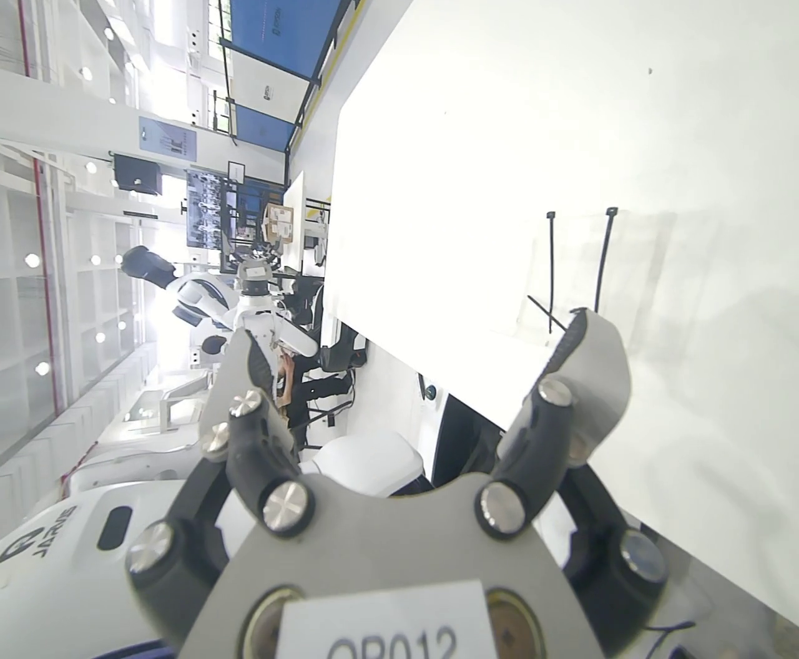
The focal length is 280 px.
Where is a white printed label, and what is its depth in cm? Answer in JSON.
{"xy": [442, 621], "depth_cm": 4.3}
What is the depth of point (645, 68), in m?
0.190
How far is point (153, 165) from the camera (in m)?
3.895
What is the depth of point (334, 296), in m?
0.831
